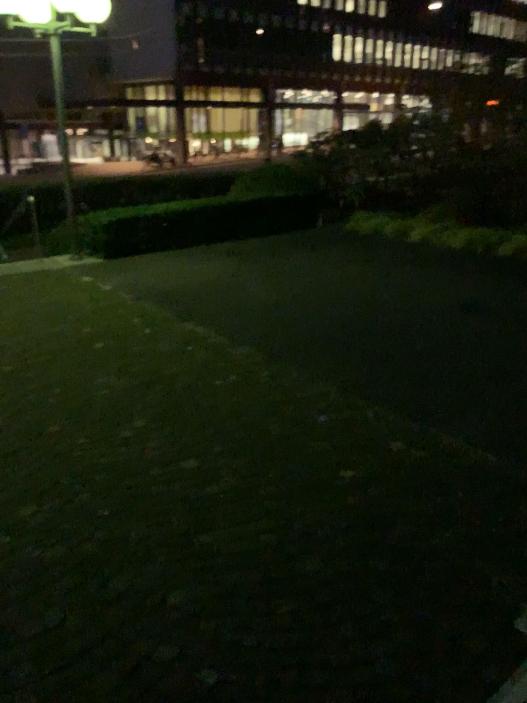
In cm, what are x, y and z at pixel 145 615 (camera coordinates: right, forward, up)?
(-49, 246, -113)

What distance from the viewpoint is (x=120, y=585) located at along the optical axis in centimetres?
262

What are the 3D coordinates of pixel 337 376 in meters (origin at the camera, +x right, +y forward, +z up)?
(0.62, 4.84, -0.27)

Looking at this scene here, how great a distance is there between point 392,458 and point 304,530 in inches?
36.0

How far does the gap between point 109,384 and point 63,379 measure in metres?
0.43

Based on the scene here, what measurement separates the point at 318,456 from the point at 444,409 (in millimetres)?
1172

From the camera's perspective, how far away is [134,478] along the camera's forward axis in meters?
3.41

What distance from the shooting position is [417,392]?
4.53 meters

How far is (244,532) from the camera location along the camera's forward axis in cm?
294

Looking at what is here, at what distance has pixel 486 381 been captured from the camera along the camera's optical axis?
4.68m

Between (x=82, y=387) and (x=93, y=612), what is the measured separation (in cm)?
235

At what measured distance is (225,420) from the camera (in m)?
4.09

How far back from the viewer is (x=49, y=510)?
10.2 feet

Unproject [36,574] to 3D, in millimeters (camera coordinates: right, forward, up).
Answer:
(-1038, 2697, -1053)

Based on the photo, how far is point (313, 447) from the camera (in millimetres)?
3742

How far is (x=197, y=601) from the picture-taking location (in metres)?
2.53
